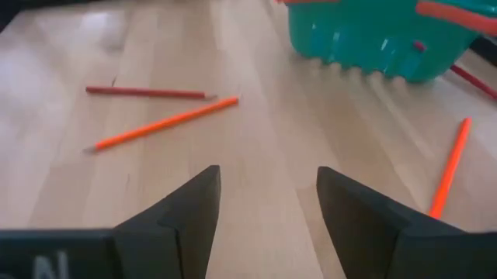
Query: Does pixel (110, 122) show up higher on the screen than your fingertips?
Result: yes
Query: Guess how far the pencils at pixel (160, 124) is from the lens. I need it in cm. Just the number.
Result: 28.0
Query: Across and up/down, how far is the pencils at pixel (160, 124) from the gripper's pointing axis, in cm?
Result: left by 10.9, down by 2.8
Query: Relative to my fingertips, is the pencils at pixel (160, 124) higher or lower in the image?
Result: higher
